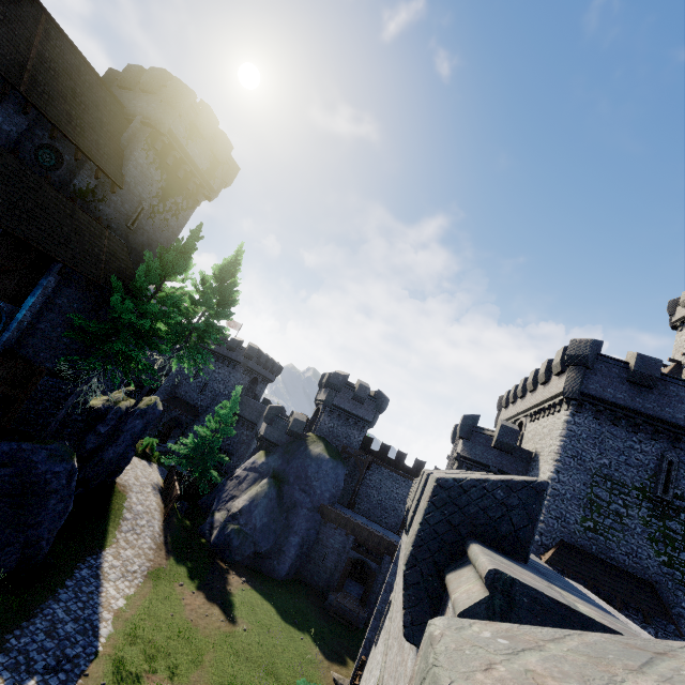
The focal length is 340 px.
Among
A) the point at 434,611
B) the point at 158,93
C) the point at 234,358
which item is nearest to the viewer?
the point at 434,611

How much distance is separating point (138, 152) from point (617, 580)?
37.0 m

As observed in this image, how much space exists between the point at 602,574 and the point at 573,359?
38.7ft

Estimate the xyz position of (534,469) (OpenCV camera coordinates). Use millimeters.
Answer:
(12998, 8581, 23172)

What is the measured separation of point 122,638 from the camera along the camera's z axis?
15.3 m

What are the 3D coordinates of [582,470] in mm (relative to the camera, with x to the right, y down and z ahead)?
(14020, 7463, 19984)

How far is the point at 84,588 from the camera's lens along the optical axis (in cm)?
1706

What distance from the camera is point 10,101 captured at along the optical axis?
1586cm

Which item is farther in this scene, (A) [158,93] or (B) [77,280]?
(A) [158,93]

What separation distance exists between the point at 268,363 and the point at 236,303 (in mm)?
27197

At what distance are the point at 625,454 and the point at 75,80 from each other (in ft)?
124

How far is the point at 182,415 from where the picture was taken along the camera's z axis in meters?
47.0

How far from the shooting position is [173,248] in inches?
771

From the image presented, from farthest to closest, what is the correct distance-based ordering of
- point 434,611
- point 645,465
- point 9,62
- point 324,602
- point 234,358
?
point 234,358 > point 324,602 > point 645,465 > point 9,62 > point 434,611

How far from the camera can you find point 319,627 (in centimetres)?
2250

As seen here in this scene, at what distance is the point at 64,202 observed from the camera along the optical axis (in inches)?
703

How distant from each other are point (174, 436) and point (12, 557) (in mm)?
38853

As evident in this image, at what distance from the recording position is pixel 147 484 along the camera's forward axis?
90.7ft

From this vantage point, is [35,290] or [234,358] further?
[234,358]

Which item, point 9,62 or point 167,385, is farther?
point 167,385

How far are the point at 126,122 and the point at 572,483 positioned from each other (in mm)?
36272

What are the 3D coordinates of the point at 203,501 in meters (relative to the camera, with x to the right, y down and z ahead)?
(-13.32, 15.27, 32.91)

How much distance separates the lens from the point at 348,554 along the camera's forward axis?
27.8m
